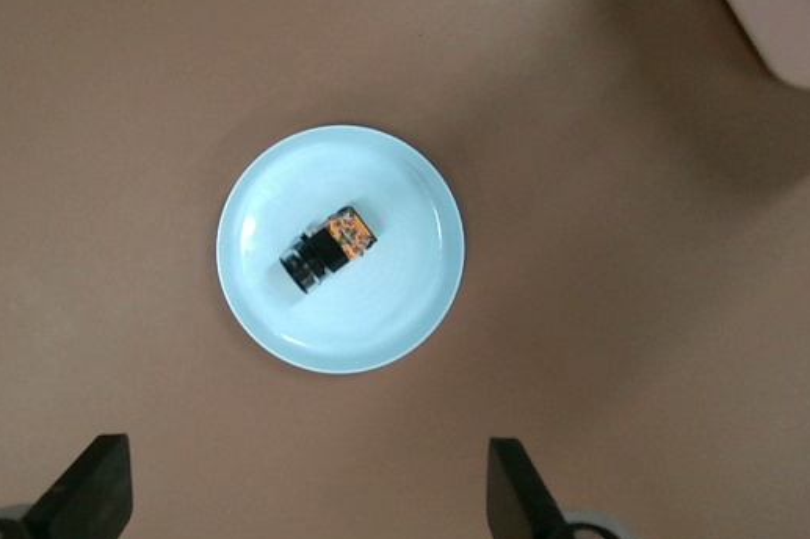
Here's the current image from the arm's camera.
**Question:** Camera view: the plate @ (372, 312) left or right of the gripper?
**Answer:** Right

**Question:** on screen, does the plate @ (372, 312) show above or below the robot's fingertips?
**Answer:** Above

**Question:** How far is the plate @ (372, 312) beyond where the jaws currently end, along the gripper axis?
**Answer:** 0.309 meters

